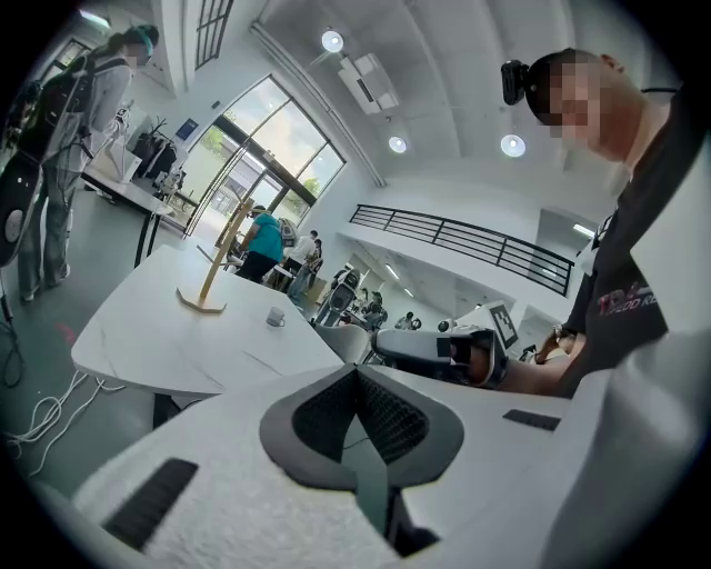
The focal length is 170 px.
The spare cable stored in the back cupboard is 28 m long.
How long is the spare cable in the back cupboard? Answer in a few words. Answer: 28 m
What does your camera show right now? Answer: A bright, high-ceilinged room where several people stand around tables, with a wooden stand and a small cup on a white table in front of a gripper.
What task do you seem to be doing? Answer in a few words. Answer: Possibly hanging a cup on a stand
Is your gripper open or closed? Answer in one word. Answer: Open
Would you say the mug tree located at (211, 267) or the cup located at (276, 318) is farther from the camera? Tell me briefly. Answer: The cup is further.
